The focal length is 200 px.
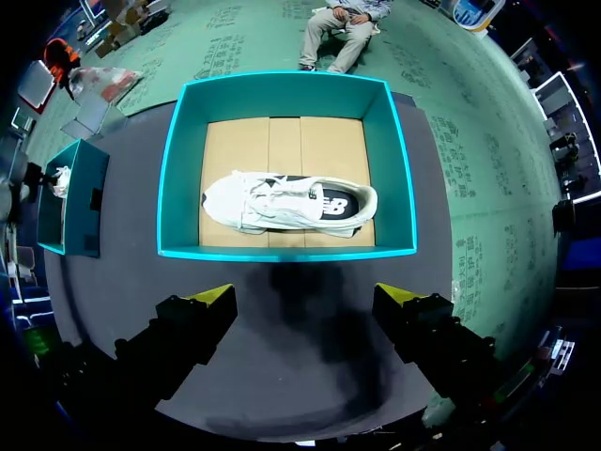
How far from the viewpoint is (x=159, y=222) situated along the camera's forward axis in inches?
8.86

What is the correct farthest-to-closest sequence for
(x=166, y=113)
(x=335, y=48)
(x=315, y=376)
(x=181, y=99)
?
1. (x=335, y=48)
2. (x=166, y=113)
3. (x=315, y=376)
4. (x=181, y=99)

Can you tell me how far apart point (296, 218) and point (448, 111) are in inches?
83.96

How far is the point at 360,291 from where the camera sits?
1.229 feet

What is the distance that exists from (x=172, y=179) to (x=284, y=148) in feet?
0.738

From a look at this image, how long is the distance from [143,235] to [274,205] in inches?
13.57

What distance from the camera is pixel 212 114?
35.4 cm

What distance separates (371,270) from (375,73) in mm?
1786

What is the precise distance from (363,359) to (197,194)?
506mm

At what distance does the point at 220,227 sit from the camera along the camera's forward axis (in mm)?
363

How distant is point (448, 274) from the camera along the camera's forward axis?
15.57 inches

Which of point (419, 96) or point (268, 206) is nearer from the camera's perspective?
point (268, 206)

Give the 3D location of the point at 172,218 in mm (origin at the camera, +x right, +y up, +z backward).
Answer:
(-203, -3, -257)

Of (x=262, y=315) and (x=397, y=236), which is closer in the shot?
(x=397, y=236)

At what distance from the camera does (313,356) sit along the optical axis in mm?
348

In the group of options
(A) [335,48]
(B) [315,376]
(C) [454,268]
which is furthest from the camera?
(A) [335,48]

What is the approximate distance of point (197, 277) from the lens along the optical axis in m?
0.352

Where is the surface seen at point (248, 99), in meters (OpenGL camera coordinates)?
(-0.109, 0.226, -0.325)

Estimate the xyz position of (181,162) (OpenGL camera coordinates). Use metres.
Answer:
(-0.208, 0.092, -0.282)

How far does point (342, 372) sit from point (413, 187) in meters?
0.461

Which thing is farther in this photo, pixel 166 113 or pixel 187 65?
pixel 187 65

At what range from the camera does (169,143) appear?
0.239 meters

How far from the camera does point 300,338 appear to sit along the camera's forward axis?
0.352 metres
